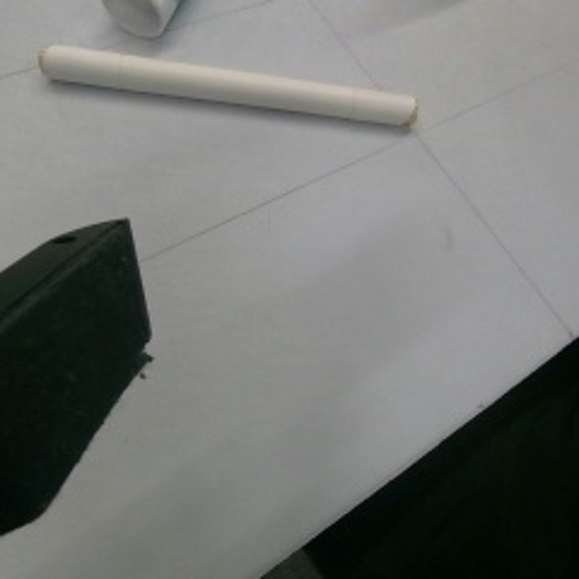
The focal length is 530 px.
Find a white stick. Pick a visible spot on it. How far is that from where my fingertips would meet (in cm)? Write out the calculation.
Where the fingertips would meet: at (385, 267), depth ~ 10.8 cm
White stick: at (227, 83), depth ~ 20.5 cm
Ahead = object depth - fingertip depth = 20.5 - 10.8 = 9.7 cm
Right of the fingertips ~ -5.7 cm
Down from the fingertips ~ -7.7 cm
Total distance = sqrt(ahead**2 + right**2 + down**2) = sqrt(9.7**2 + (-5.7)**2 + (-7.7)**2) = 13.6 cm
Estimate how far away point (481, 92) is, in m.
0.245
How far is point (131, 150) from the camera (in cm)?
19.5
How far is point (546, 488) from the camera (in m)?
0.237
